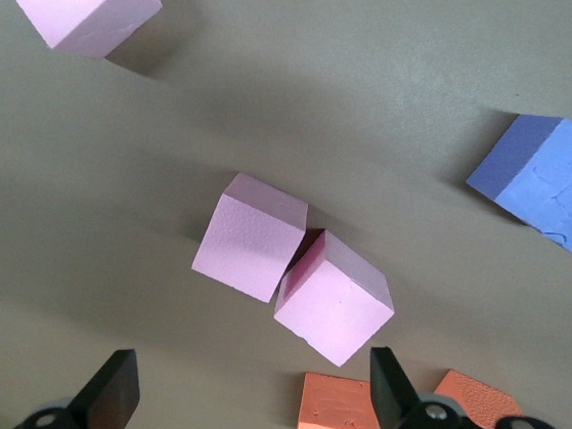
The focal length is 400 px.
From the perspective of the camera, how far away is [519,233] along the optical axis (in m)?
0.300

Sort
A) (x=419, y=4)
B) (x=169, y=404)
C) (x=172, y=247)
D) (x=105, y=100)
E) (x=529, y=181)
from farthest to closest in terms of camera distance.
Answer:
(x=169, y=404) > (x=172, y=247) > (x=105, y=100) > (x=419, y=4) > (x=529, y=181)

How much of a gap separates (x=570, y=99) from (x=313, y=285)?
0.216 metres

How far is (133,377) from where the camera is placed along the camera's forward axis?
14.3 cm

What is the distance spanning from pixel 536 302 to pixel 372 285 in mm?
141

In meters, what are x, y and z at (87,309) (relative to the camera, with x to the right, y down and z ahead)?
(-0.187, 0.090, 0.369)

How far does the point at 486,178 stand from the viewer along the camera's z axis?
10.44 inches

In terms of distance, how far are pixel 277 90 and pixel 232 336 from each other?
0.217 metres

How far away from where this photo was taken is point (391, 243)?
31.5 cm

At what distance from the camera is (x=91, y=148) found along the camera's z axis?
321 millimetres

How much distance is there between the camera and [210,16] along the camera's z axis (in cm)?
28.1

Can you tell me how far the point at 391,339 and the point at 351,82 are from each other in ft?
0.701

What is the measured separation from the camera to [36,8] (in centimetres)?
23.4

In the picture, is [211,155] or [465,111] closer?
[465,111]

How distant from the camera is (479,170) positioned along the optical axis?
283mm

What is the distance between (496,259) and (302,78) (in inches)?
8.01

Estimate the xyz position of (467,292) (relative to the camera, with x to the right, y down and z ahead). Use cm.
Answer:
(14.5, 6.2, 31.9)

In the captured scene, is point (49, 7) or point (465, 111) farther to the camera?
point (465, 111)

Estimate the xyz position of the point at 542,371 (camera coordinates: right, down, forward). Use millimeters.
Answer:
(214, 131, 332)

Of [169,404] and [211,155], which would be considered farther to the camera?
[169,404]

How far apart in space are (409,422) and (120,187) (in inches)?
11.55

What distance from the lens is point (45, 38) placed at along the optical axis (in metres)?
0.239

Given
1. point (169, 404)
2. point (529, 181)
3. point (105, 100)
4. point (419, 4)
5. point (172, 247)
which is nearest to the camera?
point (529, 181)
